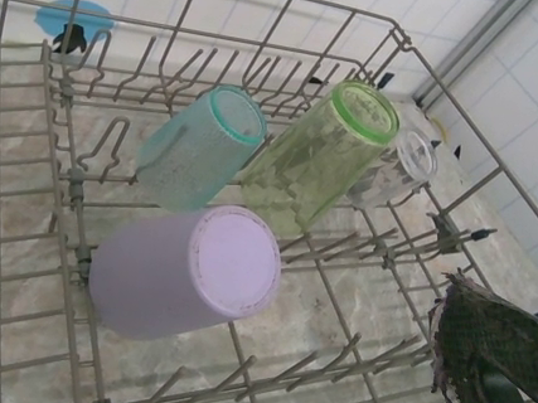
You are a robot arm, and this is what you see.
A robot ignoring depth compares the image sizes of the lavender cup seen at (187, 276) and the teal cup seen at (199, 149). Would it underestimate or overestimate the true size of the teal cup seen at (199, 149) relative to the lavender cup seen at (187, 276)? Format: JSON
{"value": "underestimate"}
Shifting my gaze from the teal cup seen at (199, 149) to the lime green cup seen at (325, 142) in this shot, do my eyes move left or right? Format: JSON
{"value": "right"}
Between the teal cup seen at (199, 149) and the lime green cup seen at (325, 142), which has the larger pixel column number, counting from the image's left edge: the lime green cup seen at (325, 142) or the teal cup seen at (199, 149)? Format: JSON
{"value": "the lime green cup"}
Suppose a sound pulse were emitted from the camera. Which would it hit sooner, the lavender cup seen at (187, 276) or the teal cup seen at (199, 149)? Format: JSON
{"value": "the lavender cup"}
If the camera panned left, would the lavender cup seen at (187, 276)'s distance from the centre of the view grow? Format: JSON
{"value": "no"}
